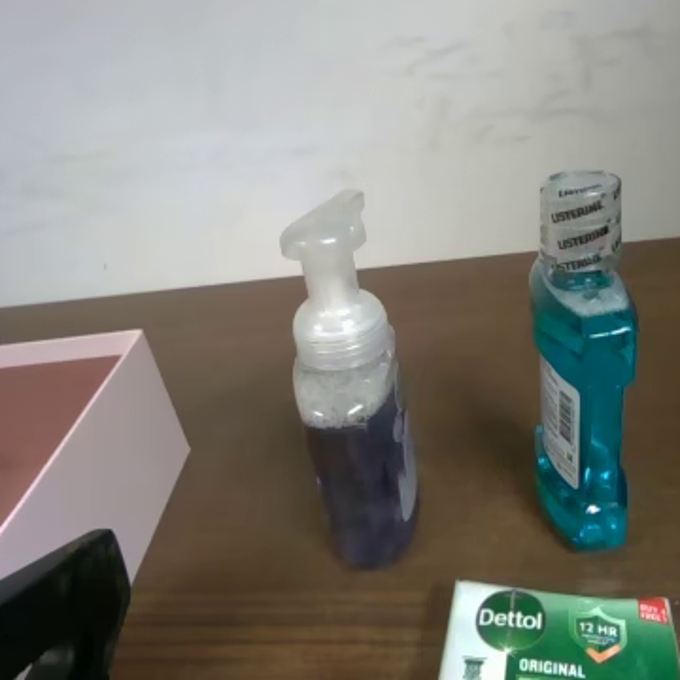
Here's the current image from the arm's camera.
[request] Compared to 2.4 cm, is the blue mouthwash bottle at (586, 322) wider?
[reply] yes
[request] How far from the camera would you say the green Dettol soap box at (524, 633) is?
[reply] around 23.3 cm
